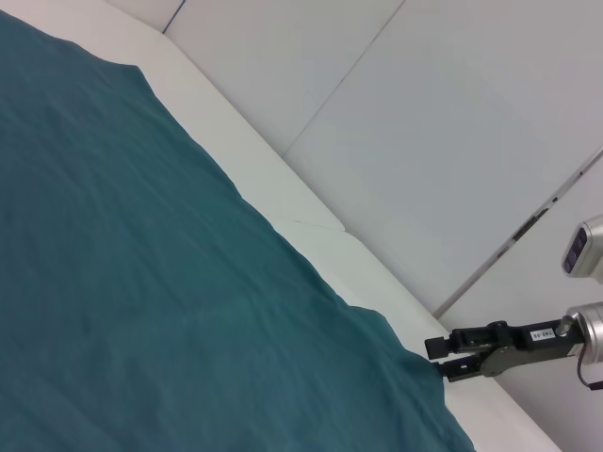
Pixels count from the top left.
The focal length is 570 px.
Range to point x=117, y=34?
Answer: 0.877 m
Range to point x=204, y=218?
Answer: 0.546 m
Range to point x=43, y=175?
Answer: 0.418 m
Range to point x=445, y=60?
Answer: 0.865 m
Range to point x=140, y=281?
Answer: 0.393 m
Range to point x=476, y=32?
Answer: 0.843 m
